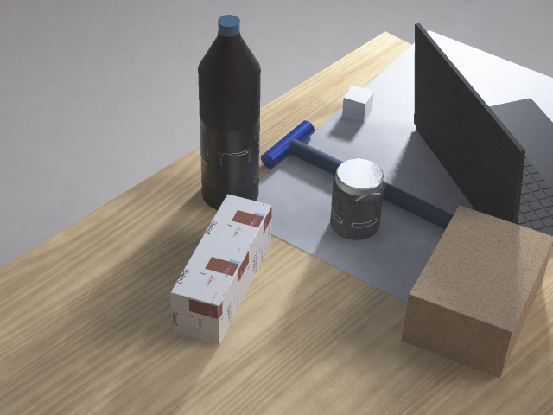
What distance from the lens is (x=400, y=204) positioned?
163.3cm

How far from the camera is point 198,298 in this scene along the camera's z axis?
54.94 inches

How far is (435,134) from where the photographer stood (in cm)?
170.8

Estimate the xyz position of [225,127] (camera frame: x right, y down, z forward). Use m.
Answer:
(-0.071, -0.113, 1.523)

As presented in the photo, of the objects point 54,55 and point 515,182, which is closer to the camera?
point 515,182

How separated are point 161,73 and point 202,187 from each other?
5.192ft

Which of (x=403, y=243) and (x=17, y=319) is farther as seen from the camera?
(x=403, y=243)

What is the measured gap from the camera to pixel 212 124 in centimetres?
152.9

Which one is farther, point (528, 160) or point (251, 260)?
point (528, 160)

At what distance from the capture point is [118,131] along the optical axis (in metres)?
2.957

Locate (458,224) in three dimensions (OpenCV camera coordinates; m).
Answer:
(0.251, 0.023, 1.489)

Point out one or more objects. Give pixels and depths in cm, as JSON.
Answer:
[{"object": "laptop", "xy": [485, 141], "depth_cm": 152.9}, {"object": "box", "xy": [221, 269], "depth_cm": 143.6}]

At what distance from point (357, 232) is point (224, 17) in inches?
14.45

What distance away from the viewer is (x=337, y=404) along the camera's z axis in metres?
1.373

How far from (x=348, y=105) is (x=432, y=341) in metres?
0.514

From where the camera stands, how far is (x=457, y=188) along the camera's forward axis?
168.4cm

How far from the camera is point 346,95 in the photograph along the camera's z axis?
1792 mm

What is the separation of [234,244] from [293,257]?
12.7 cm
